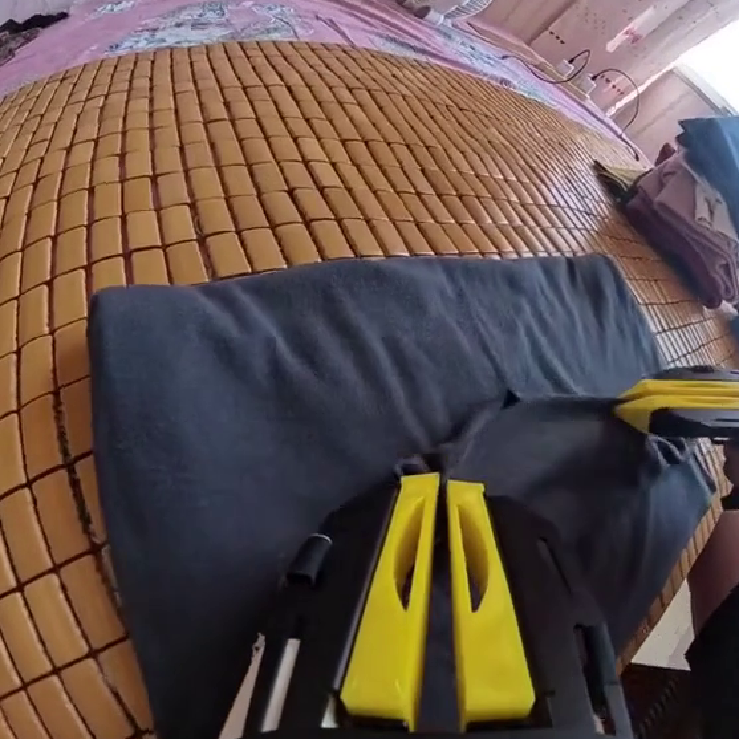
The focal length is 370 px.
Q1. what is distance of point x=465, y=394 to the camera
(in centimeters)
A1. about 20.4 centimeters

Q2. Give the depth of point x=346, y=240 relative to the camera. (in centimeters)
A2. about 24.5 centimeters

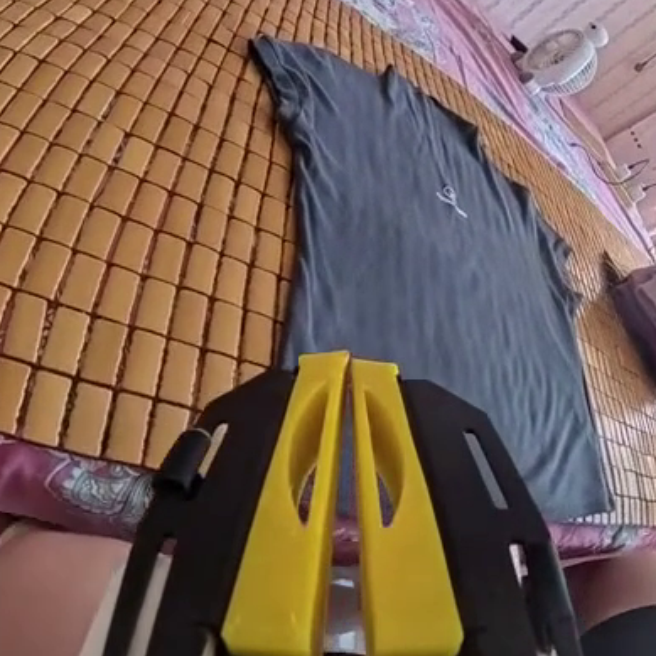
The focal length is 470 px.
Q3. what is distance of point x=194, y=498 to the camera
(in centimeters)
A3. about 8.0 centimeters

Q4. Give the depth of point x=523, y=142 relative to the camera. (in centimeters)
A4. about 88.3 centimeters

